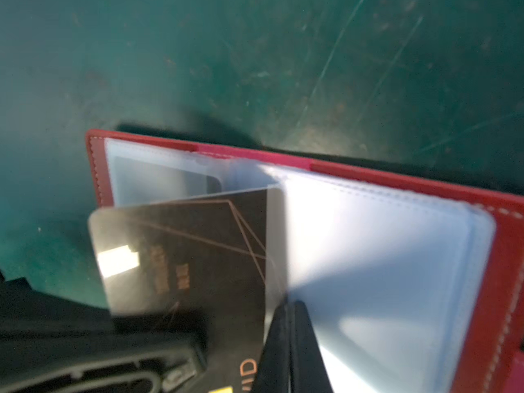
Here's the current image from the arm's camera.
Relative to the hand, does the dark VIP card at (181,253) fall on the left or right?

Left.

